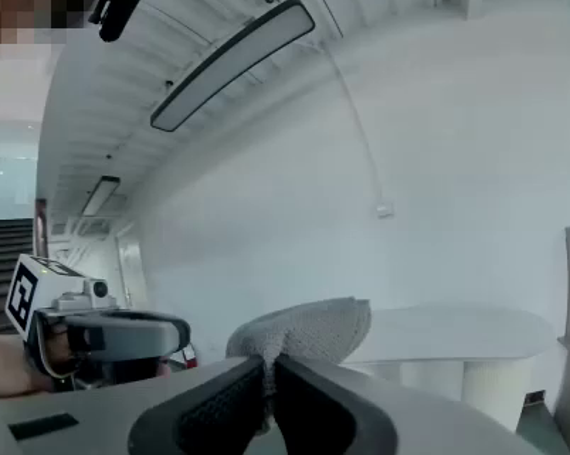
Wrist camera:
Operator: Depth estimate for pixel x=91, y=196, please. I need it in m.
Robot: 1.87 m
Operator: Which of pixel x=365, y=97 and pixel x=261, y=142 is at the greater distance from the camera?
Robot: Pixel x=261, y=142
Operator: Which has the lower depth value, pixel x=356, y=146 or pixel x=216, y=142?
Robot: Pixel x=356, y=146
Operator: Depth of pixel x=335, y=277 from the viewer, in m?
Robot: 1.29 m
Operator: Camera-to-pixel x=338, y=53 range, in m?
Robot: 1.25 m
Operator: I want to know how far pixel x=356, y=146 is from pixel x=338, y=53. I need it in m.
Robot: 0.72 m
